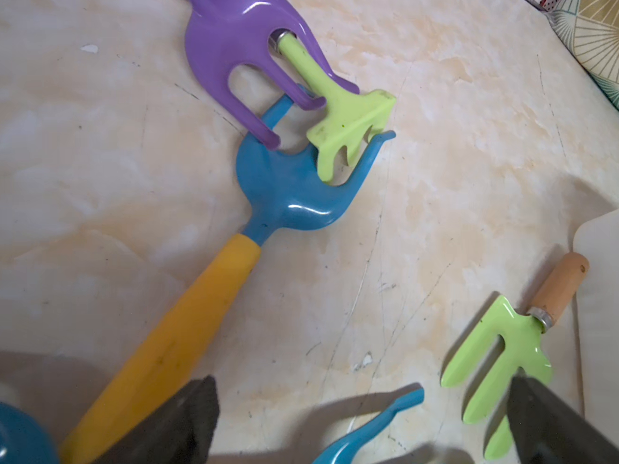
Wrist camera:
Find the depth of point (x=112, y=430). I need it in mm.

132 millimeters.

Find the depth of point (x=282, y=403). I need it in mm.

170 millimeters.

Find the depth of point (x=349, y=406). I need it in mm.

180 millimeters.

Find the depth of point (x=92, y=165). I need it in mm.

171 millimeters.

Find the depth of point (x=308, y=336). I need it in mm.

183 millimeters.

